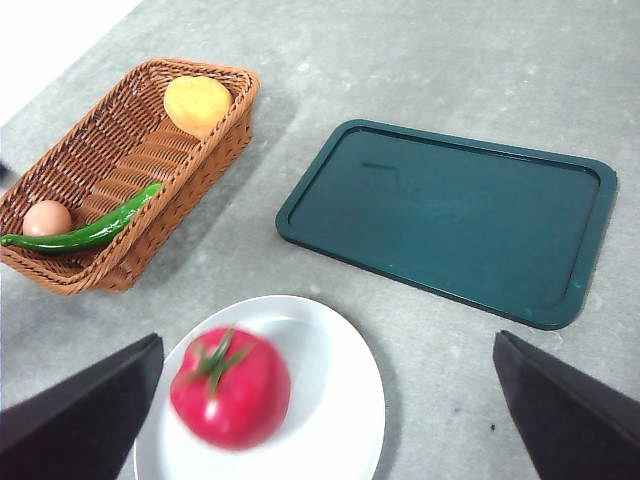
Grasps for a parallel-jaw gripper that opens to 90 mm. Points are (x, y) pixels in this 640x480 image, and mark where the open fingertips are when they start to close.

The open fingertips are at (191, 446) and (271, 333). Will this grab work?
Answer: Yes

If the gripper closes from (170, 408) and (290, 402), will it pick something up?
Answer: Yes

